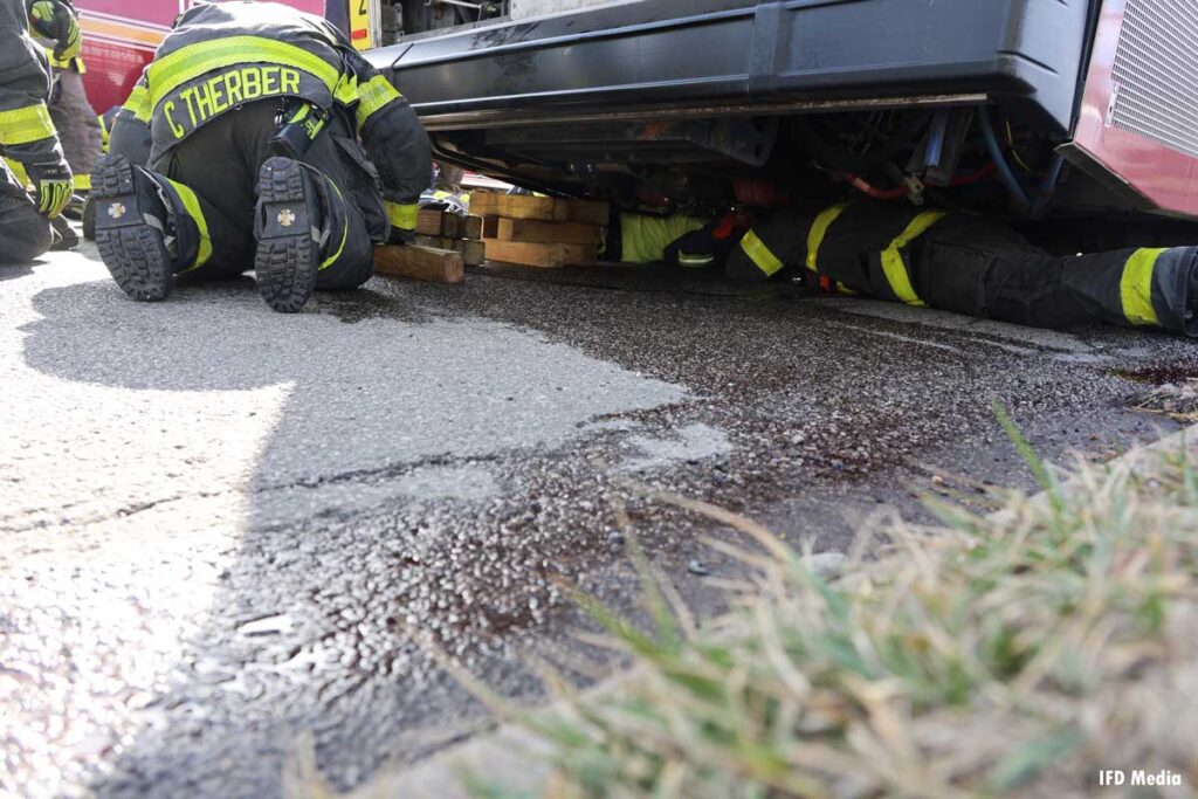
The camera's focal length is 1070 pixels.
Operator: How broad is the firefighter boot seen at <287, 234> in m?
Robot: 0.14
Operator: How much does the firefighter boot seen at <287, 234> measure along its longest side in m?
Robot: 0.30
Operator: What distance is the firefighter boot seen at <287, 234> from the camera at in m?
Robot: 2.04
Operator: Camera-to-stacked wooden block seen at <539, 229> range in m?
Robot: 3.42
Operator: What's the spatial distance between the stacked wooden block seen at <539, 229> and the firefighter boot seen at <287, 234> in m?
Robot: 1.45
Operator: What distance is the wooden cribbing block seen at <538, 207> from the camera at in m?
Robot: 3.36
